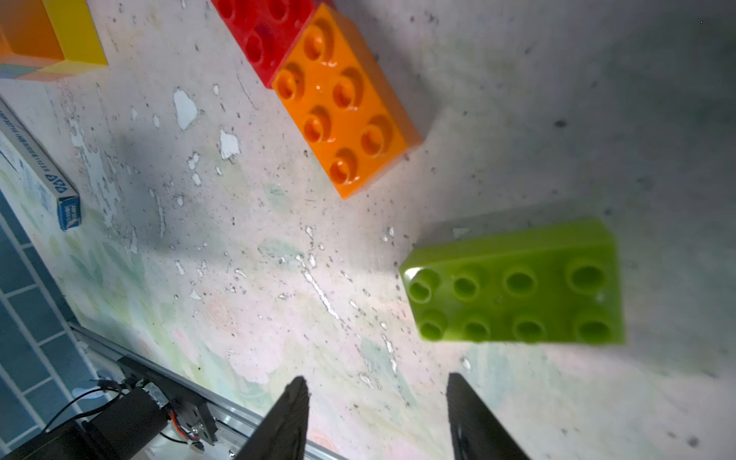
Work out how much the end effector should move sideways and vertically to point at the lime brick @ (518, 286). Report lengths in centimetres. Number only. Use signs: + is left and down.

-4, -4

